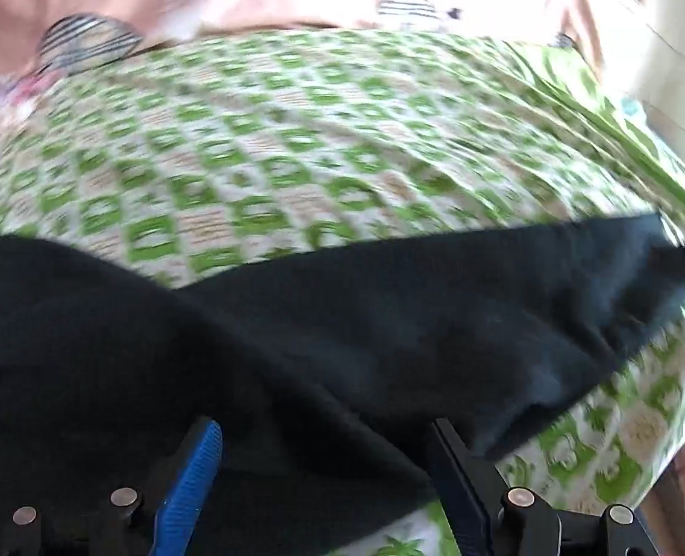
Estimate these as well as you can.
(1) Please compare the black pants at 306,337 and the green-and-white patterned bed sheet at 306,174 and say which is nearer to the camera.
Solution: It looks like the black pants is nearer.
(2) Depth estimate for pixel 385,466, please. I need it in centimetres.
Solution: Pixel 385,466 sits about 14.2 cm away.
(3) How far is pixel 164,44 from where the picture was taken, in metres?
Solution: Roughly 0.427 m.
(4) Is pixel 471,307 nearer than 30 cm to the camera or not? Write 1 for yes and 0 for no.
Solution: 1
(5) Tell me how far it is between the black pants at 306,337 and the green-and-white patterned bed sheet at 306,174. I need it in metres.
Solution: Just about 0.185 m.
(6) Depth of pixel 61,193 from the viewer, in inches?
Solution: It's about 10.4 in away.
